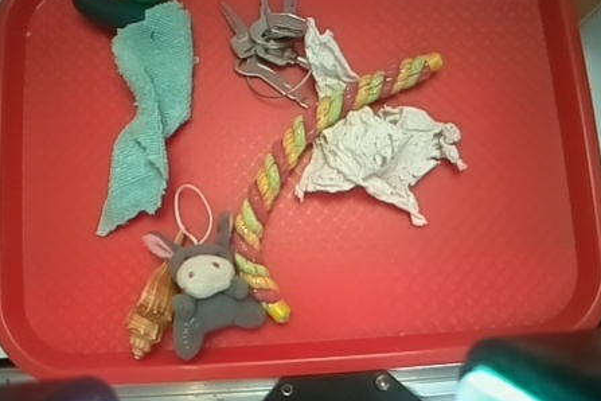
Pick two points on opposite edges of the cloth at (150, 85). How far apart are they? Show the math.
Actual size ≈ 14.1 cm
Endpoints: (141, 212), (157, 4)
Size in pixels = sqrt((157 - 141)^2 + (212 - 4)^2) = 209 px
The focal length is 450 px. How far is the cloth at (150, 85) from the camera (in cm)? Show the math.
Distance = focal length * actual size / size in pixels = 450 * 14.1 / 209 = 30.4 cm
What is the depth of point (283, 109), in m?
0.30
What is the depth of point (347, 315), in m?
0.29
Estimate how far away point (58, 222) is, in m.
0.29
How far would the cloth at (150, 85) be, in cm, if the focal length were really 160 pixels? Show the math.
Distance = focal length * actual size / size in pixels = 160 * 14.1 / 209 = 10.8 cm
